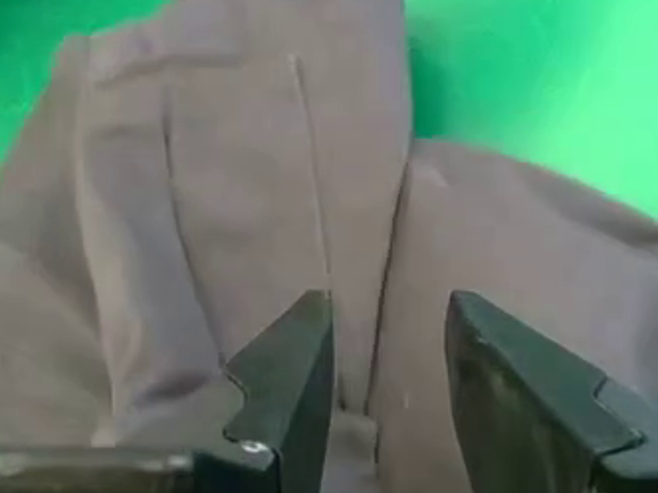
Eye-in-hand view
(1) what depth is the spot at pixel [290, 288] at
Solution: Somewhere near 21.8 cm.
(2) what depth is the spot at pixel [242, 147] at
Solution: Somewhere near 23.5 cm.
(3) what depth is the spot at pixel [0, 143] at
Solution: Somewhere near 35.0 cm.
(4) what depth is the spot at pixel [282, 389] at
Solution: Somewhere near 7.0 cm.
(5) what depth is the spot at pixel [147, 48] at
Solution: Somewhere near 24.8 cm.
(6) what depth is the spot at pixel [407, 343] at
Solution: Somewhere near 21.3 cm.
